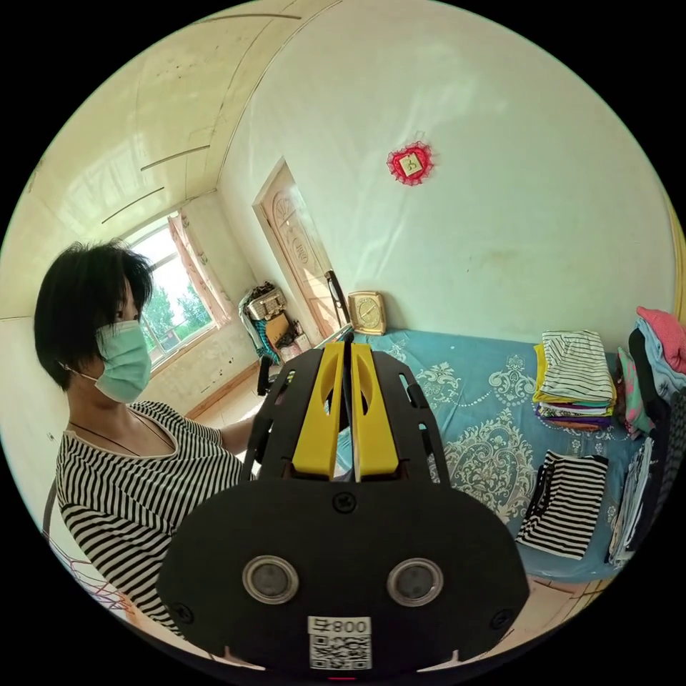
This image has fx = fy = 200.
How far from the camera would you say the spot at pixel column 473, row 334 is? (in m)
about 1.119 m
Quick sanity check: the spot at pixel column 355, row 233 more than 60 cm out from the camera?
yes
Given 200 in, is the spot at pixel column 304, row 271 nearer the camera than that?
yes
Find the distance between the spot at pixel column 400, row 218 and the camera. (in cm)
about 103.6 cm
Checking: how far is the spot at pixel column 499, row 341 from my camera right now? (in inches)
about 38.3 in
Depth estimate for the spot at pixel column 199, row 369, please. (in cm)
about 306.5 cm
